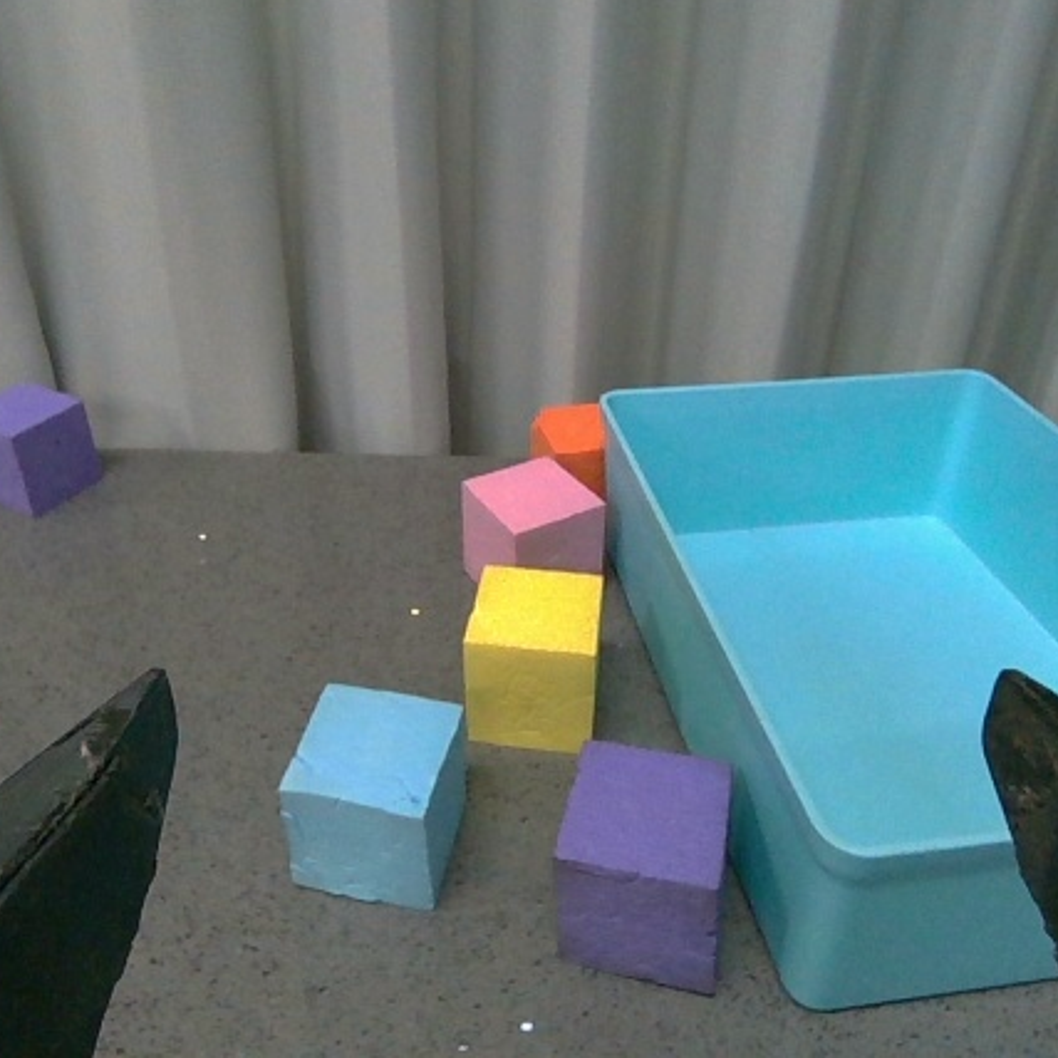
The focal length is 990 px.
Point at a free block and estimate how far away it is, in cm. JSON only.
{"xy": [375, 774], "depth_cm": 38.3}
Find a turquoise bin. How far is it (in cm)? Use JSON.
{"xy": [843, 548], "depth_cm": 61.3}
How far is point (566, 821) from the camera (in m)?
0.358
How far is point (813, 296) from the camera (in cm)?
68.7
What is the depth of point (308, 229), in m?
0.672
